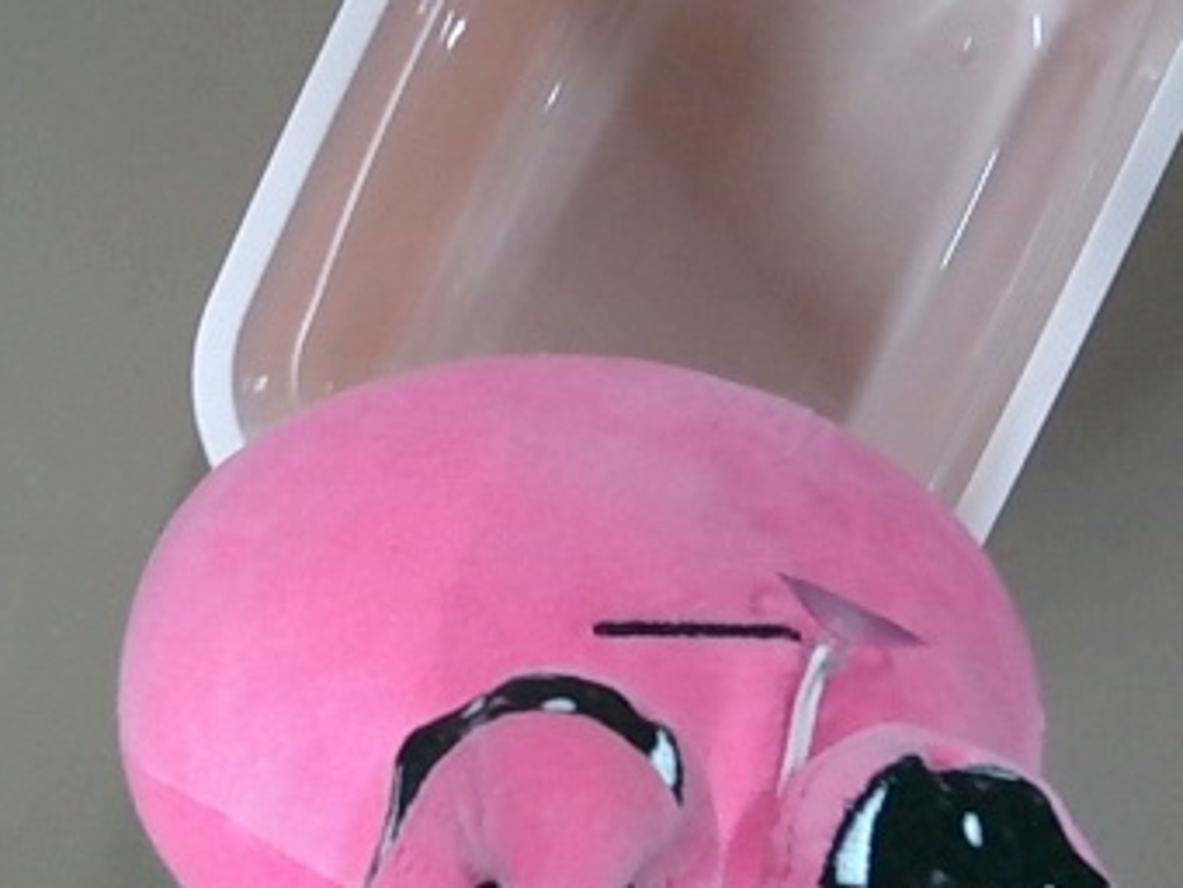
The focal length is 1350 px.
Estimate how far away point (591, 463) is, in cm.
24.3
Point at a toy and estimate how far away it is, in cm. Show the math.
Pixel: (570, 629)
Edge pixels: (131, 637), (1042, 785)
Apparent span = √((1042 − 131)² + (785 − 637)²) = 923 px
Physical span ≈ 15.7 cm
Depth = focal length × physical span ÷ apparent span = 1350 × 15.7 ÷ 923 = 23.0 cm
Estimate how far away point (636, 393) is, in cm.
26.3
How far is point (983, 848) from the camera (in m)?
0.184
